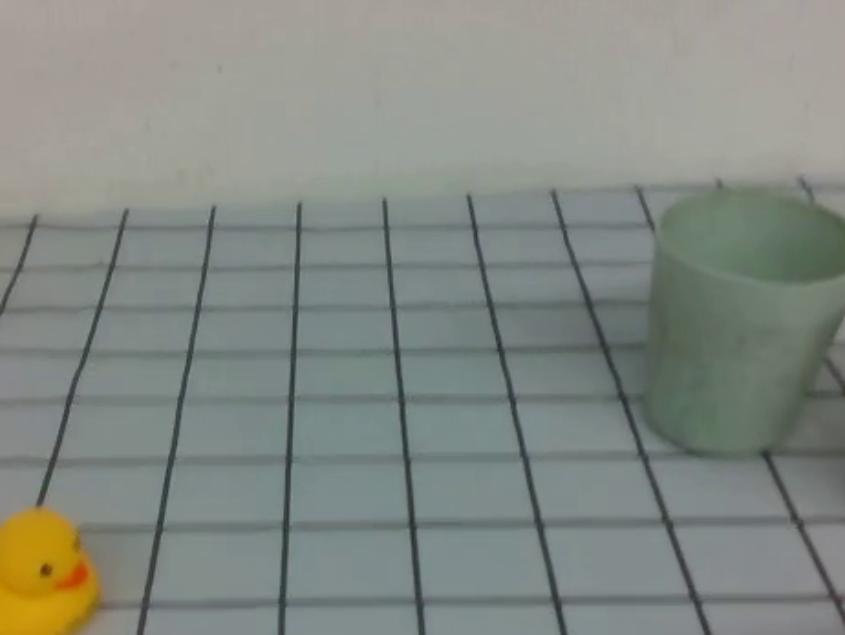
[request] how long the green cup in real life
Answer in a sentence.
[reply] The physical length of the green cup comes to roughly 10.2 cm.
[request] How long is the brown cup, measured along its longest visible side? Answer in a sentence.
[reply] No brown cup in view, so I can't say.
